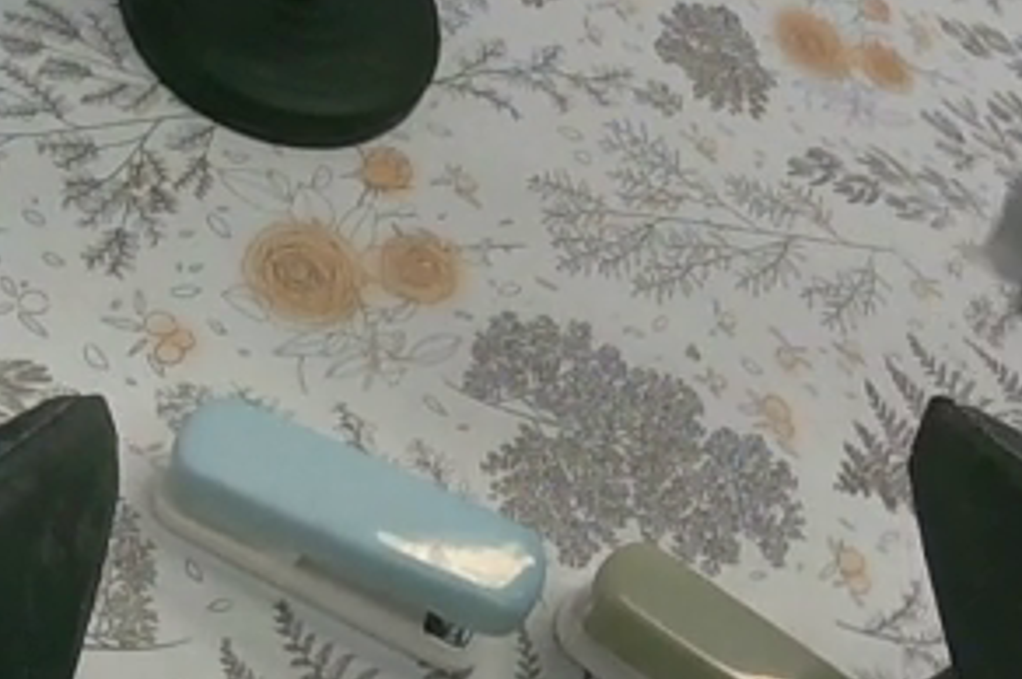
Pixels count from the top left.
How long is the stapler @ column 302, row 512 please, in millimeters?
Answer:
101 millimeters
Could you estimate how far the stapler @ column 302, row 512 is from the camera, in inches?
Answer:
13.9 inches
